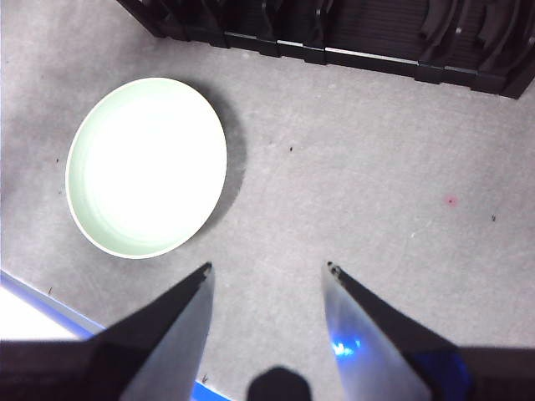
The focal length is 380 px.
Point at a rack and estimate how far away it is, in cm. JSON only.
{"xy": [351, 33], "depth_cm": 38.3}
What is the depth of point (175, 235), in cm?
41.5
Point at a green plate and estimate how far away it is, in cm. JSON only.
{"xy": [146, 167], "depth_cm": 43.9}
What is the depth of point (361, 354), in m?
0.096
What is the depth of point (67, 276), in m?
0.447
